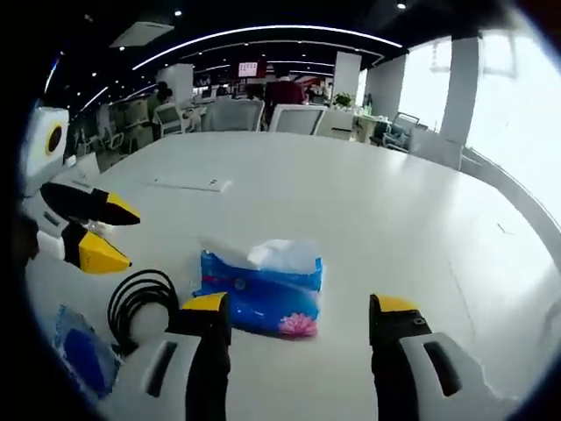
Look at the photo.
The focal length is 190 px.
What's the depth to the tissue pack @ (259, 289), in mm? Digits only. 176
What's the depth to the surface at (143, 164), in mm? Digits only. 523
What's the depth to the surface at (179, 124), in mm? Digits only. 2422
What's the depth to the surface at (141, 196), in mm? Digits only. 347
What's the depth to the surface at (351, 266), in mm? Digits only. 253
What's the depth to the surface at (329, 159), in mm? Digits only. 599
